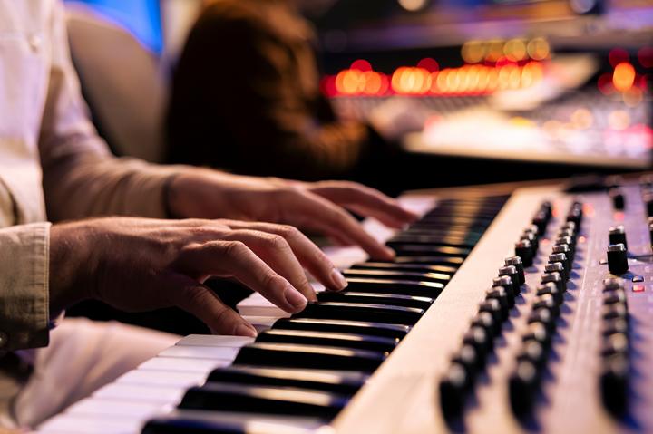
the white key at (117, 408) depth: 59cm.
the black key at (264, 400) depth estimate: 57cm.
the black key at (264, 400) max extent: 8cm.
